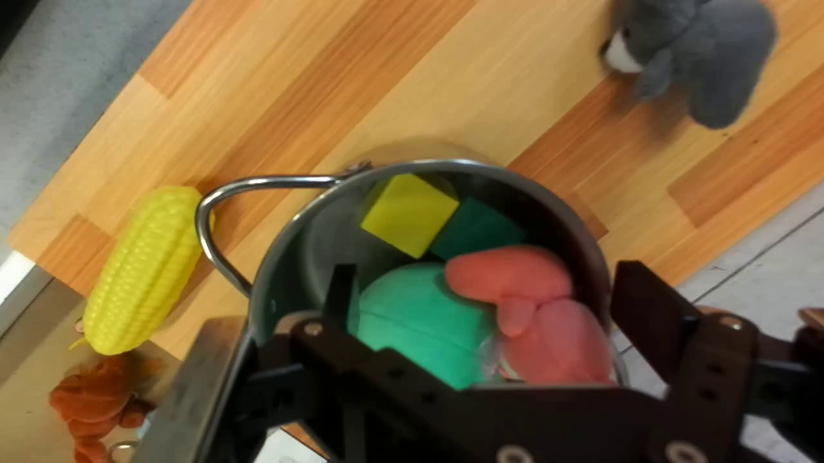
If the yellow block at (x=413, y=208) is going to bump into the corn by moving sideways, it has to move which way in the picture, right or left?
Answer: Left
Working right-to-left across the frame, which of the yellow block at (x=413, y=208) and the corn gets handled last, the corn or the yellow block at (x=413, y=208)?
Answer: The corn
